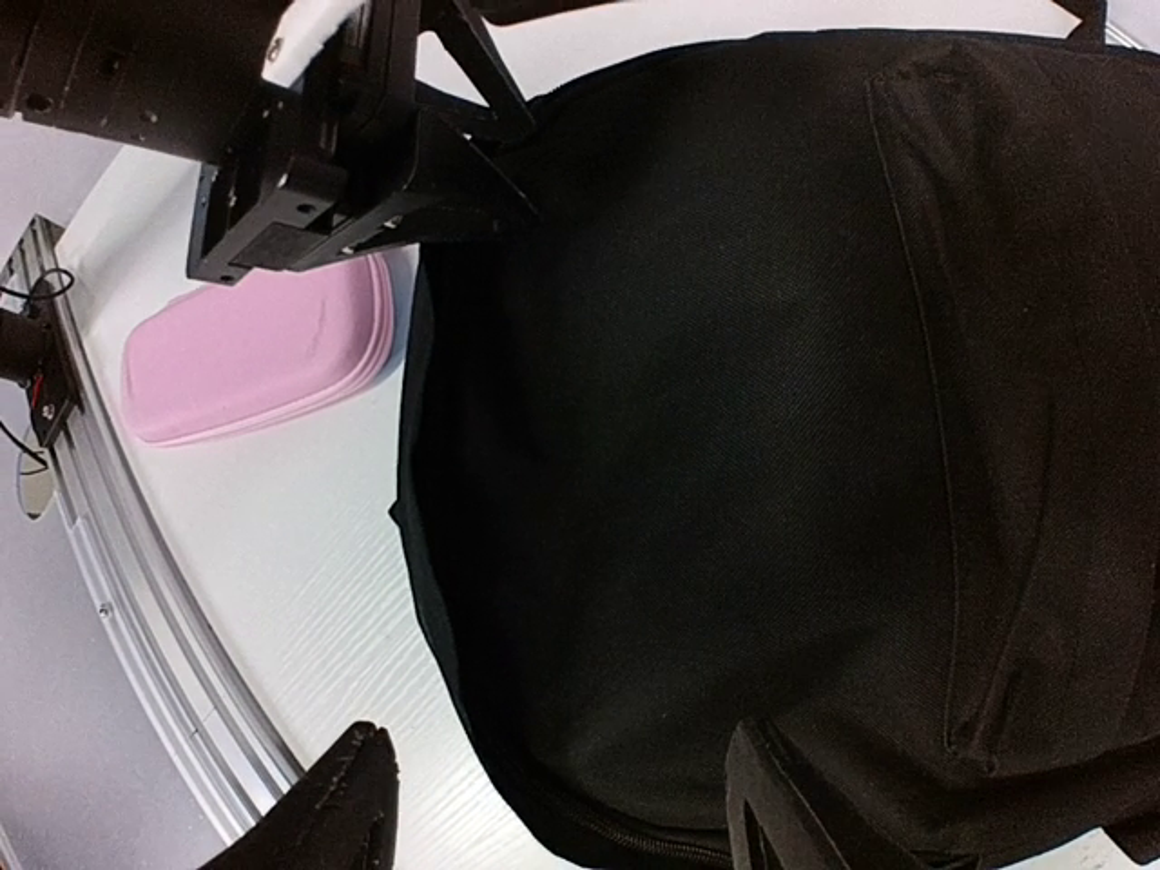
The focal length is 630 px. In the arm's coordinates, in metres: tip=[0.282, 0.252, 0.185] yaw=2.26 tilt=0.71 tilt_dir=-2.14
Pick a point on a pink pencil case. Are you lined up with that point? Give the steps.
Pink pencil case: at (254, 354)
Spot straight below the gripper: (659, 659)
Error right in the image ≈ -0.223 m
Error up in the image ≈ 0.145 m
Image right, in the arm's axes = (cos(yaw), sin(yaw)) = (cos(2.26), sin(2.26)) = (-0.636, 0.772)
Image up, in the arm's axes = (-sin(yaw), cos(yaw)) = (-0.772, -0.636)
Move = error right · image right + error up · image up = -0.223 · (-0.636, 0.772) + 0.145 · (-0.772, -0.636) = (0.030, -0.264) m
New position = tip + move = (0.282, 0.252) + (0.030, -0.264) = (0.312, -0.012) m
Length of the move = √(0.030² + (-0.264)²) = 0.266 m
Lined up (within 0.02 m)? 0.266 ≥ 0.02, so no
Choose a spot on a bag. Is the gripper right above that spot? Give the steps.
Bag: at (725, 399)
Spot straight below the gripper: (659, 659)
Error right in the image ≈ 0.025 m
Error up in the image ≈ 0.081 m
Image right, in the arm's axes = (cos(yaw), sin(yaw)) = (cos(2.26), sin(2.26)) = (-0.636, 0.772)
Image up, in the arm's axes = (-sin(yaw), cos(yaw)) = (-0.772, -0.636)
Move = error right · image right + error up · image up = 0.025 · (-0.636, 0.772) + 0.081 · (-0.772, -0.636) = (-0.078, -0.032) m
New position = tip + move = (0.282, 0.252) + (-0.078, -0.032) = (0.204, 0.220) m
Length of the move = √((-0.078)² + (-0.032)²) = 0.084 m
Lined up (within 0.02 m)? 0.084 ≥ 0.02, so no
